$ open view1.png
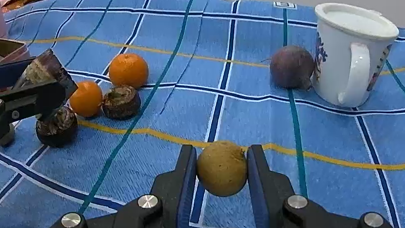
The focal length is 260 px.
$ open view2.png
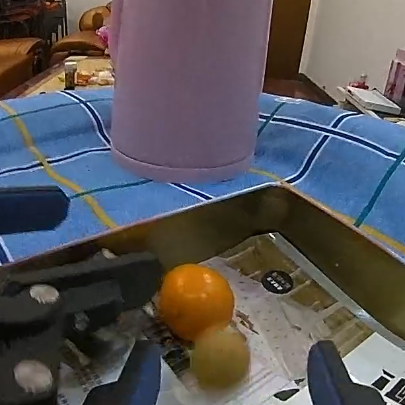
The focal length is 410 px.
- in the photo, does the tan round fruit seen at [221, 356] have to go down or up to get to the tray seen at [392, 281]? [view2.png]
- Up
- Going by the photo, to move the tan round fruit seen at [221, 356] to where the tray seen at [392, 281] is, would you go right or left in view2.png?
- Right
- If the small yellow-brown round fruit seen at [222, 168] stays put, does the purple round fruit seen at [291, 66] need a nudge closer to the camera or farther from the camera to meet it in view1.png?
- Closer
